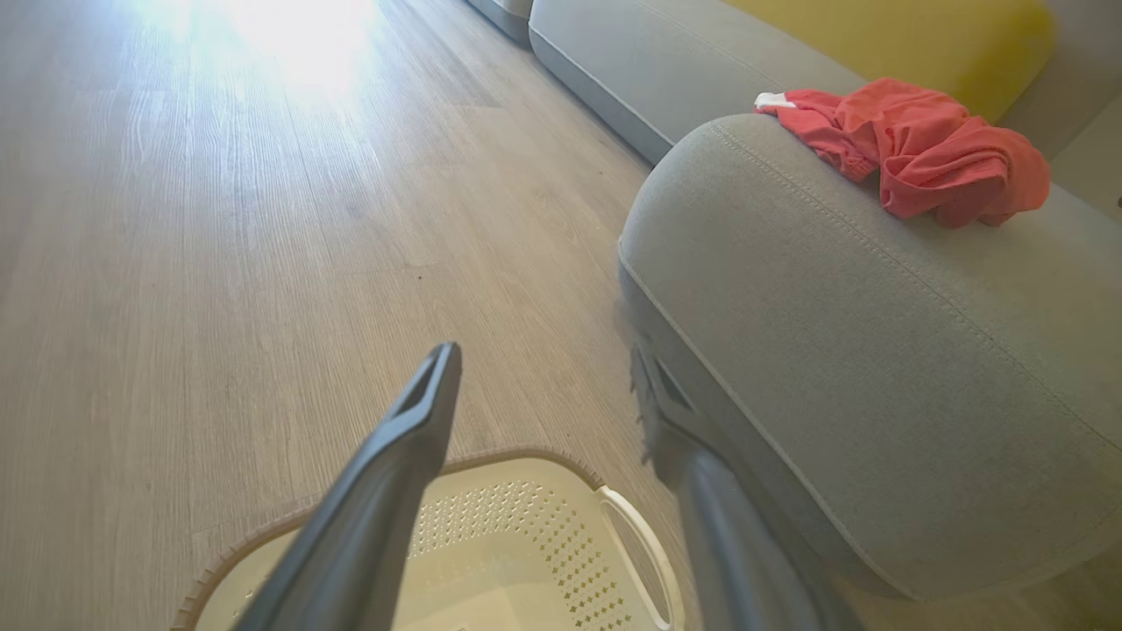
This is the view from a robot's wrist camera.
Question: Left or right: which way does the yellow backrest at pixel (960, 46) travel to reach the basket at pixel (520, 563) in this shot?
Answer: left

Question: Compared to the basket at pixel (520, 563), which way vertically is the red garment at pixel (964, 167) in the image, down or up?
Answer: up

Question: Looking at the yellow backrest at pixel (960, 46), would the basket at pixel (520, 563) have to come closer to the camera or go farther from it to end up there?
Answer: farther

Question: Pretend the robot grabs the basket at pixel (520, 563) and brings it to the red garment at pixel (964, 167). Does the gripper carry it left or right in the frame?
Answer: right

